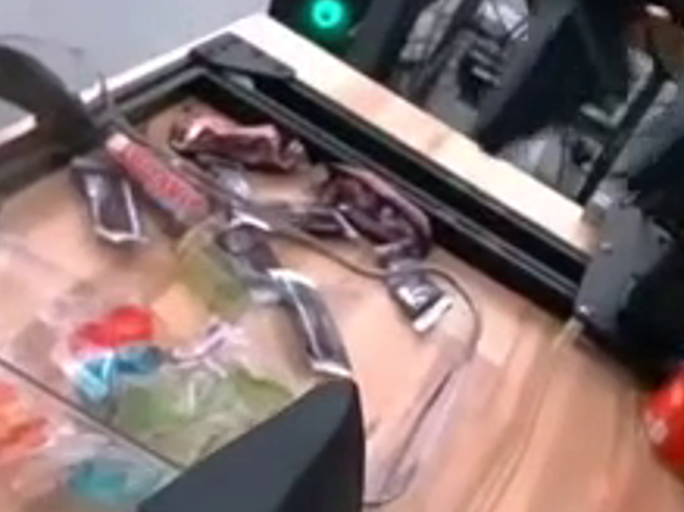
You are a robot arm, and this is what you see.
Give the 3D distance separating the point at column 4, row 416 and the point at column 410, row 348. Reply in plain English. About 24 cm.
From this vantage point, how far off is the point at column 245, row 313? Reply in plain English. The depth is 56 cm.
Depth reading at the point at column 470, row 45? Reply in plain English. Around 279 cm.
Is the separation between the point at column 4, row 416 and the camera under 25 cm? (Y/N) N
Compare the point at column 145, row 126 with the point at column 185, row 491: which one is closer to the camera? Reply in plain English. The point at column 185, row 491 is closer.
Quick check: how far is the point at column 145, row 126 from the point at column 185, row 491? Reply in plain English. It's about 61 cm.
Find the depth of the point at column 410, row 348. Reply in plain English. The point at column 410, row 348 sits about 60 cm away.
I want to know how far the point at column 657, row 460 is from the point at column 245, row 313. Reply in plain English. Estimated: 27 cm.
